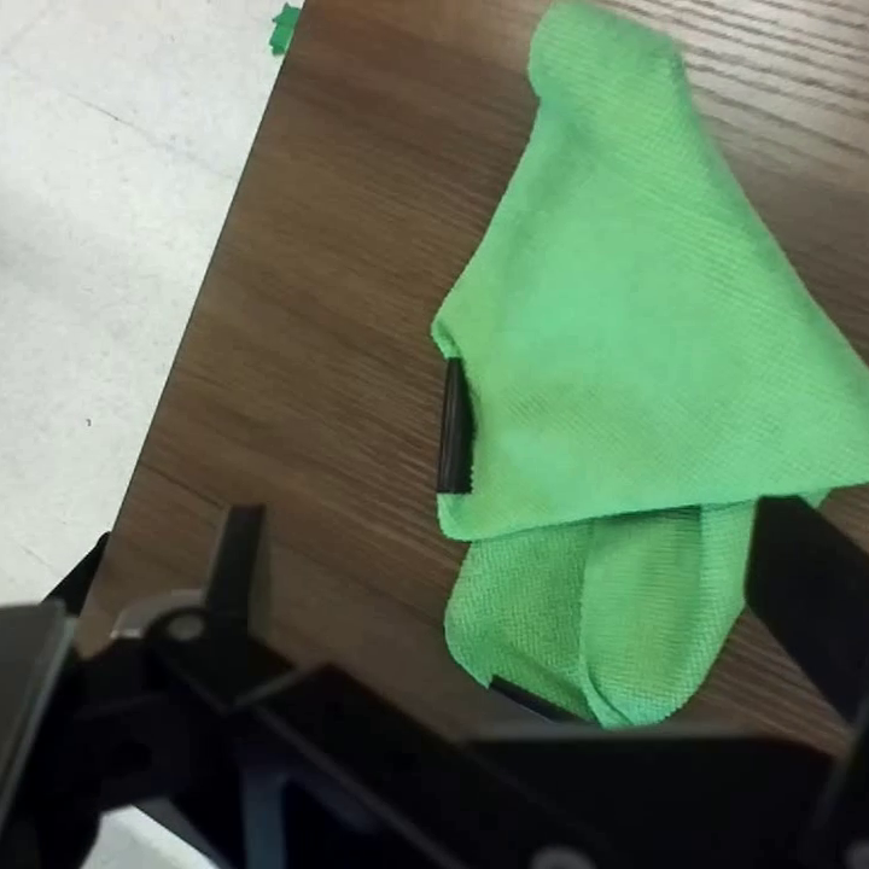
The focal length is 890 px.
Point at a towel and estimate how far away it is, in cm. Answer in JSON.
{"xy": [653, 326], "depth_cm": 27.6}
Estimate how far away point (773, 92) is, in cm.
28.4
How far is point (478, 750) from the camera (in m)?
0.10
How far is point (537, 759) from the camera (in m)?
0.10
